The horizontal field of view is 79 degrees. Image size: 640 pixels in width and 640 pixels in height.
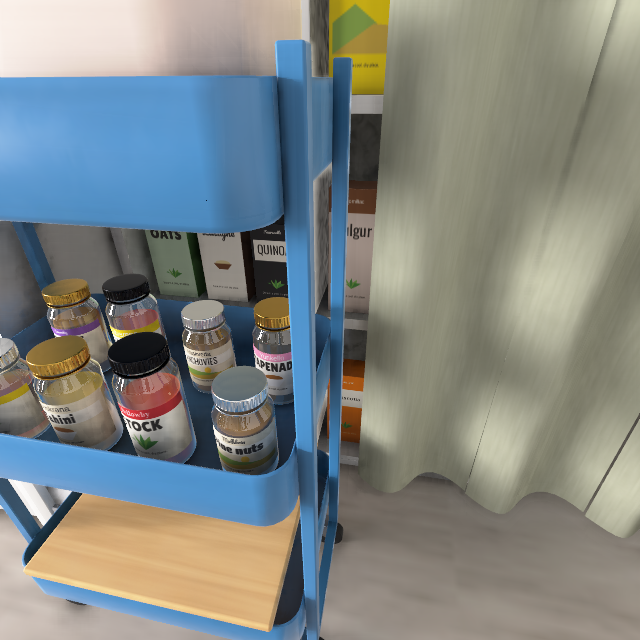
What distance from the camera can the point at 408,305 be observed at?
0.56 meters

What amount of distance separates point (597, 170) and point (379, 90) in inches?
11.59

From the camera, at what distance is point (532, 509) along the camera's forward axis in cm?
80.5

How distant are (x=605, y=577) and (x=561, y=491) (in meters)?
0.15

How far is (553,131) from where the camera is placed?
463 millimetres

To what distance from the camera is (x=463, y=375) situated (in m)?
0.69

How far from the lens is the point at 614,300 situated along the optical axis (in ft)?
1.85

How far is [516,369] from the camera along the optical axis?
0.61m

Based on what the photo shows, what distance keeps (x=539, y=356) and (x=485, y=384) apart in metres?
0.12

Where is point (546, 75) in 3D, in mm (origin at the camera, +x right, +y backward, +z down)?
(260, -447, -280)

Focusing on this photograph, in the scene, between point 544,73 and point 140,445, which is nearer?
point 140,445

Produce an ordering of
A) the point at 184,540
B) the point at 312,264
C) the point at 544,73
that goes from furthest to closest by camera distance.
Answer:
the point at 184,540
the point at 544,73
the point at 312,264

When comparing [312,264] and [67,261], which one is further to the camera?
[67,261]

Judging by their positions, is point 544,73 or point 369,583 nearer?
point 544,73

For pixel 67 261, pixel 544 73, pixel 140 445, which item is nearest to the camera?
pixel 140 445

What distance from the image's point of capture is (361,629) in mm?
631

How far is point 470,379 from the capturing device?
68.6cm

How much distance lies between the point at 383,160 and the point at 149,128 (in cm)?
36.3

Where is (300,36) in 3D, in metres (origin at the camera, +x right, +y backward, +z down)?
(-0.015, -0.309, -0.225)

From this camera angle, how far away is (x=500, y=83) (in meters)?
0.46

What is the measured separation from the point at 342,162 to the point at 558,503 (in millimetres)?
840

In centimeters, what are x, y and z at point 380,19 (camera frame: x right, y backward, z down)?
(7.8, -50.3, -38.8)

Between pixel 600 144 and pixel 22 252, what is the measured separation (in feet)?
2.43
